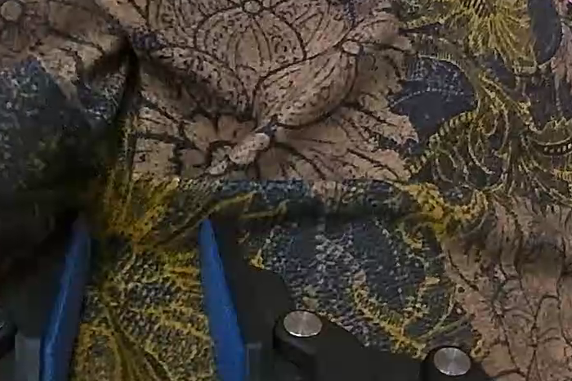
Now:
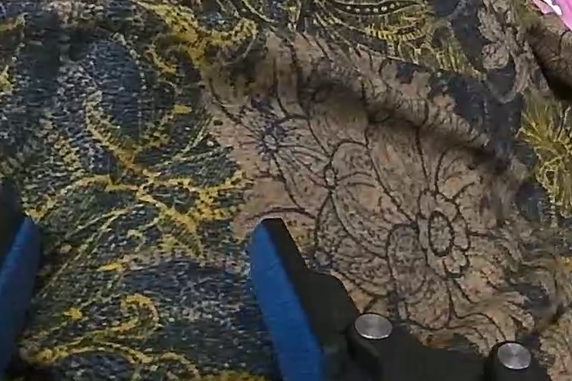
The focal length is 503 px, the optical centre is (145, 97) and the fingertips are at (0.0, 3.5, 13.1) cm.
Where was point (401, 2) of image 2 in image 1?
out of view
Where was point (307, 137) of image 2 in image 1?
[520, 297]
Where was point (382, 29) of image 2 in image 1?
[565, 169]
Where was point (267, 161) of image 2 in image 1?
[497, 327]
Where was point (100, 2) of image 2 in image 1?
[359, 183]
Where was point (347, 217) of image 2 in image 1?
[544, 371]
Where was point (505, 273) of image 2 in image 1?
out of view
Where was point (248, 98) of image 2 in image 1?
[478, 264]
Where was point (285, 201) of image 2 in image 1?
[508, 364]
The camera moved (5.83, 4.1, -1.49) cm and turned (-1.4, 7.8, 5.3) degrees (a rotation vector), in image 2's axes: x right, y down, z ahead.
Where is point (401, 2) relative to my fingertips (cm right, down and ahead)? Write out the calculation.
In image 1: out of view, so can't triangulate
Depth ≈ 21.0 cm
Right of the camera ≈ 11.9 cm
Down from the camera ≈ -4.4 cm
From the fingertips = (right, down, depth) - fingertips = (11.9, -4.4, 21.0) - (0.0, 3.5, 13.1) = (11.9, -7.9, 7.9) cm
If I closed now, would that point be between the fingertips? no
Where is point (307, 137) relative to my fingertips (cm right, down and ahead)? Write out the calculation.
In image 1: (520, 297)
Lens distortion: too large to triangulate
Depth ≈ 15.3 cm
Right of the camera ≈ 5.1 cm
Down from the camera ≈ 1.2 cm
From the fingertips = (right, down, depth) - fingertips = (5.1, 1.2, 15.3) - (0.0, 3.5, 13.1) = (5.1, -2.3, 2.2) cm
If I closed now, would that point be between the fingertips? no
